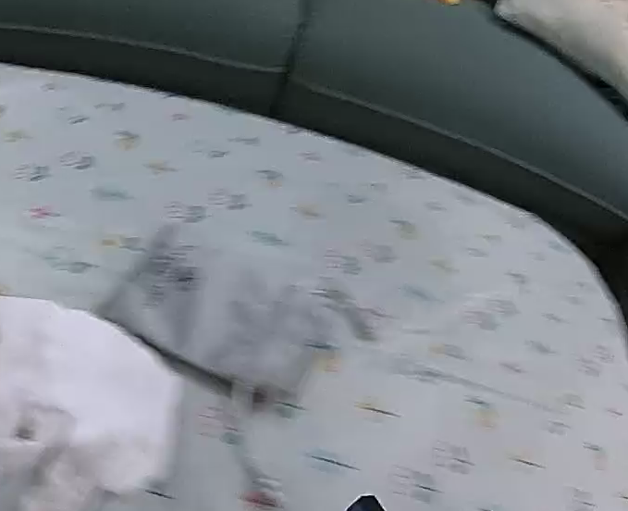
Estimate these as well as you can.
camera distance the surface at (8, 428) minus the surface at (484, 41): -70 centimetres
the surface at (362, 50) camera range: 78 centimetres
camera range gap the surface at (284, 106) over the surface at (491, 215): 36 centimetres
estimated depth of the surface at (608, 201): 90 centimetres
